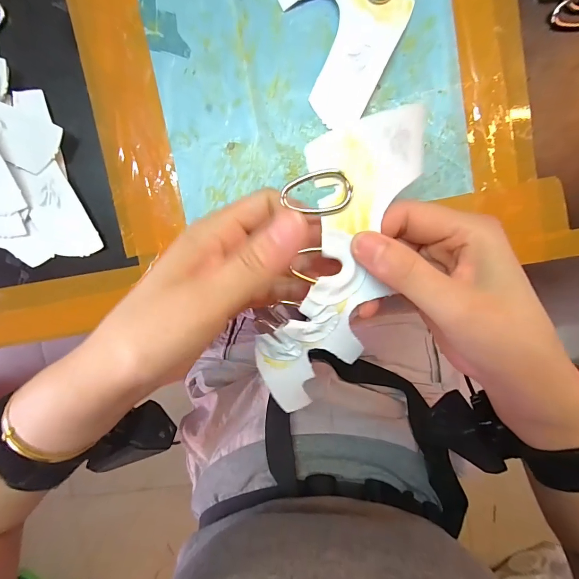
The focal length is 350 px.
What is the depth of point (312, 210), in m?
0.161
